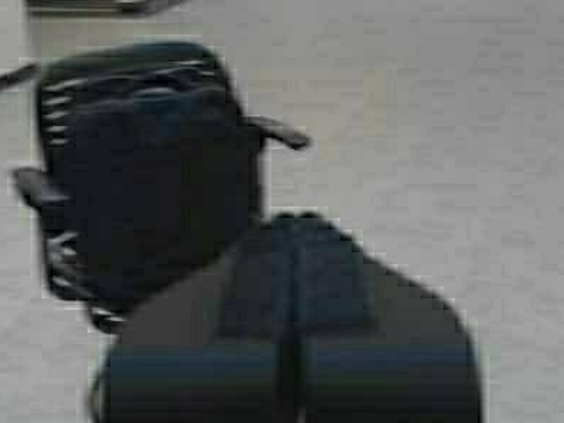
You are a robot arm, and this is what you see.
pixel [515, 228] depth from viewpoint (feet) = 9.5
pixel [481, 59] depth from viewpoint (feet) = 15.5
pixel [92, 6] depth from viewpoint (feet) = 19.7
